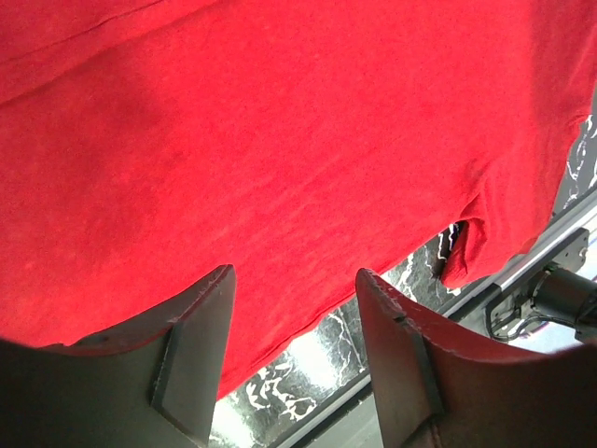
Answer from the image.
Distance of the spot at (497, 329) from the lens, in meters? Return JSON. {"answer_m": 0.468}
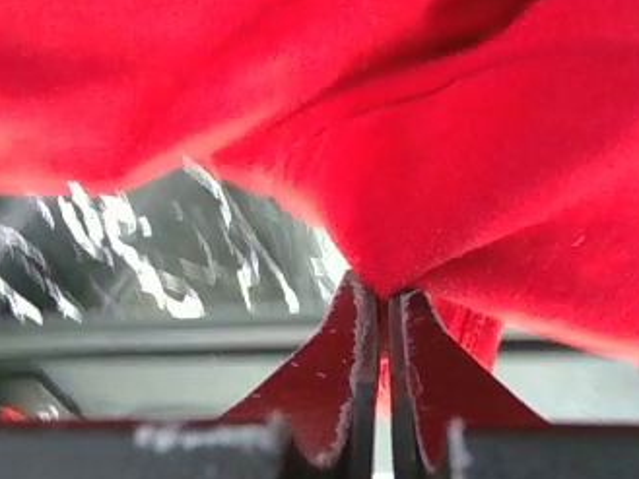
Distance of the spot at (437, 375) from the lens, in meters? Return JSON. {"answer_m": 0.093}
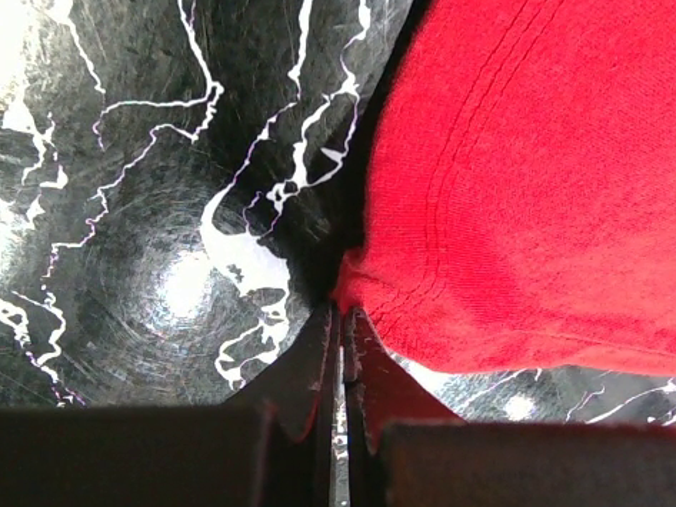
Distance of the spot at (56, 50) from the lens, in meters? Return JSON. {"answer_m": 0.094}
